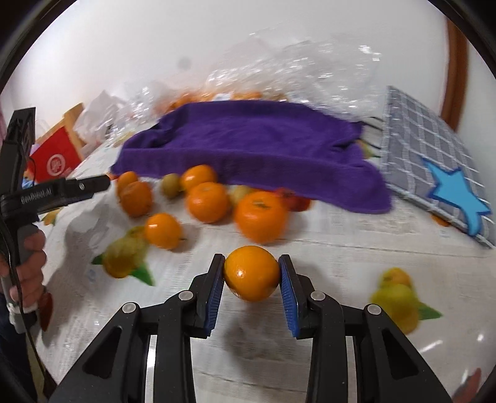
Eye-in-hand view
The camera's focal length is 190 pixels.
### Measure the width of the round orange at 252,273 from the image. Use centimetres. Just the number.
3.0

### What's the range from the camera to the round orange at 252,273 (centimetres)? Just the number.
9.8

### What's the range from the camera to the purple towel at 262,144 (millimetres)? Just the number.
261

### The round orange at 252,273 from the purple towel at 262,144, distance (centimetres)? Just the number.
20.7

